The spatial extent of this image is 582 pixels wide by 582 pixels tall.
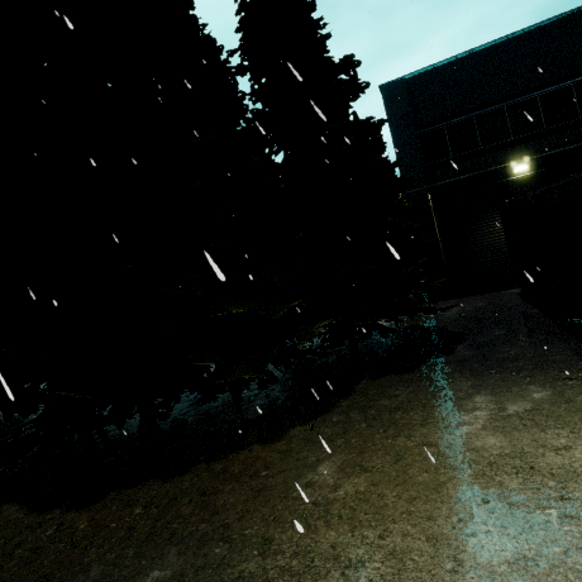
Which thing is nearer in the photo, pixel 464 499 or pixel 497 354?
pixel 464 499

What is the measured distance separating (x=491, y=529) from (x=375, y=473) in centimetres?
170

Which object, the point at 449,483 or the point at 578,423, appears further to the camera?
the point at 578,423

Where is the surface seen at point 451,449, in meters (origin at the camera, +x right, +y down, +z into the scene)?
(2.28, 2.30, 6.28)

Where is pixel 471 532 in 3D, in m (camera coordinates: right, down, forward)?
(1.85, 2.52, 4.58)

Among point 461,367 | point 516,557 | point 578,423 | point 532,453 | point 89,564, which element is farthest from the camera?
point 461,367

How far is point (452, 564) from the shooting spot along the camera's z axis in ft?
13.8

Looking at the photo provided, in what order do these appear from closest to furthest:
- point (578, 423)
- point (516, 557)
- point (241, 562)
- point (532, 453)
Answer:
point (516, 557)
point (241, 562)
point (532, 453)
point (578, 423)

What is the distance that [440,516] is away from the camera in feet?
16.1

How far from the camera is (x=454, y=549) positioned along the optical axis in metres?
4.38

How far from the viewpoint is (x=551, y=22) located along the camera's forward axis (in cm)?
1659

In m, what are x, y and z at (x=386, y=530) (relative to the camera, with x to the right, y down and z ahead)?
(1.04, 2.69, 4.82)

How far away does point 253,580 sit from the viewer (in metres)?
4.40

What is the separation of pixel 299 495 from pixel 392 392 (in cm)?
383

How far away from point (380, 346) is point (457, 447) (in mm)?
6950

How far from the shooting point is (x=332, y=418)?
27.2 feet

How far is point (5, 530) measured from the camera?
6.29m

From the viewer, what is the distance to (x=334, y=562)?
14.7 ft

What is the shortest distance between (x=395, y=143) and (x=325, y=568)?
17767 mm

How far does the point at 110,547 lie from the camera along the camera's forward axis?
5.38m

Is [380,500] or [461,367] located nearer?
[380,500]

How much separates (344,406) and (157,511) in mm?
4207

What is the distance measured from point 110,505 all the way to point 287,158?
35.7 feet
